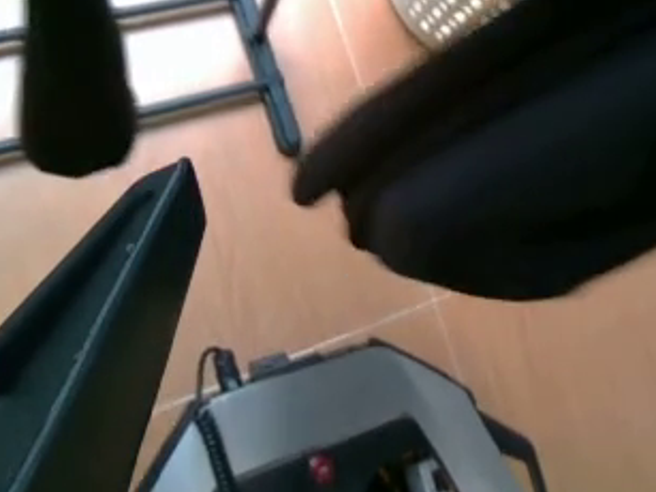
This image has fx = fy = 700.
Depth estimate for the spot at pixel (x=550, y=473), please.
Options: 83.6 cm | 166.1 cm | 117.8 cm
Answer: 117.8 cm
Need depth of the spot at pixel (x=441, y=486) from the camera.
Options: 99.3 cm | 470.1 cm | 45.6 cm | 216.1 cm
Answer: 99.3 cm
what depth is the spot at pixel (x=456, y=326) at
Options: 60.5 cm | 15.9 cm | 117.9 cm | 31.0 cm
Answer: 117.9 cm
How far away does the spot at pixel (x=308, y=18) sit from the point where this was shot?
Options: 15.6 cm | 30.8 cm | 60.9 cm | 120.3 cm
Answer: 120.3 cm
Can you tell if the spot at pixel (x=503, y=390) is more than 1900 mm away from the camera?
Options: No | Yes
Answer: No
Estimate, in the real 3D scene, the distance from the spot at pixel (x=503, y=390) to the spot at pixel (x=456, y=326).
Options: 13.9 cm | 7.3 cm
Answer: 13.9 cm
